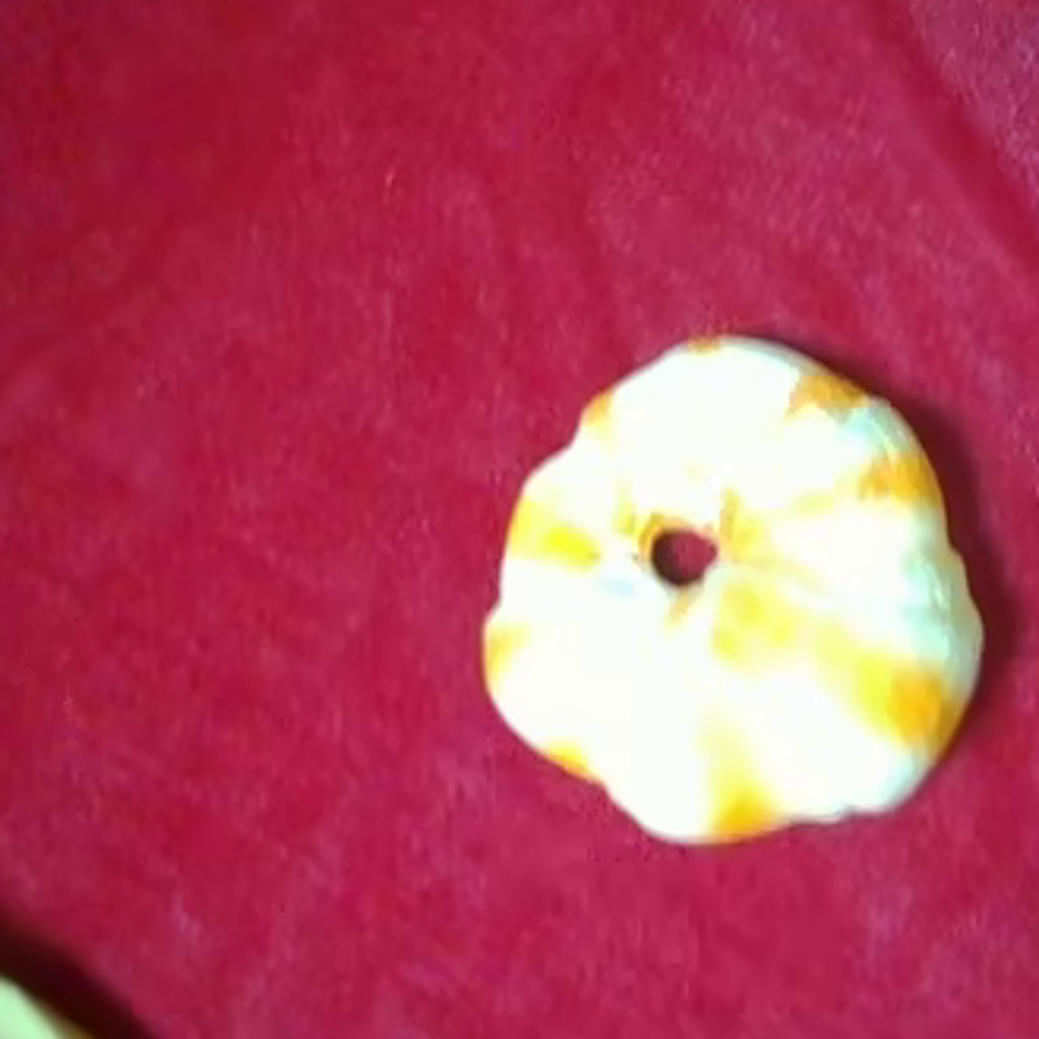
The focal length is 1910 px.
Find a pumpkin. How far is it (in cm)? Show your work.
Position in the image: (731, 592)
Edge pixels: (552, 461), (946, 746)
Size in the image = √((946 − 552)² + (746 − 461)²) = 486 px
True size ≈ 11.1 cm
Distance from the camera = focal length × true size / size in the image = 1910 × 11.1 / 486 = 43.6 cm
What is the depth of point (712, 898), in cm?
44.3
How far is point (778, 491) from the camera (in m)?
0.412
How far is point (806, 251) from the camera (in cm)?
45.0
